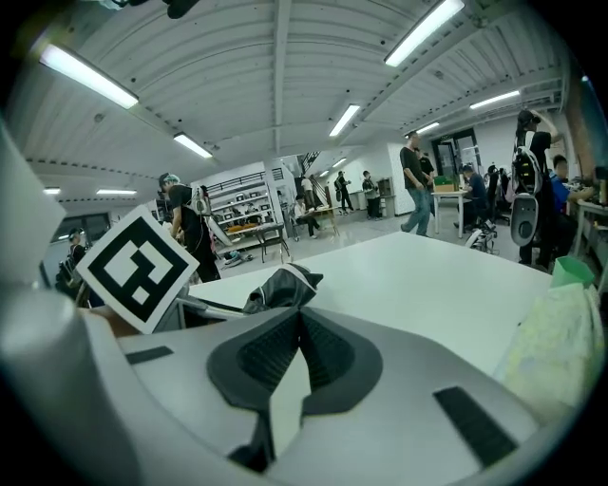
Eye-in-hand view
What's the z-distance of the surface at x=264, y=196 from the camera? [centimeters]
~410.7 cm
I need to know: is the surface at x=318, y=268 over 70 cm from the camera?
nope
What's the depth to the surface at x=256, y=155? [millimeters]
~3993 mm
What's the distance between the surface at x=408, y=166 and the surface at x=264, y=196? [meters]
~3.608 m
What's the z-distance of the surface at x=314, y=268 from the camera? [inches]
~15.2 in
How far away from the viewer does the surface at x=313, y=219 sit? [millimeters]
~3708 mm
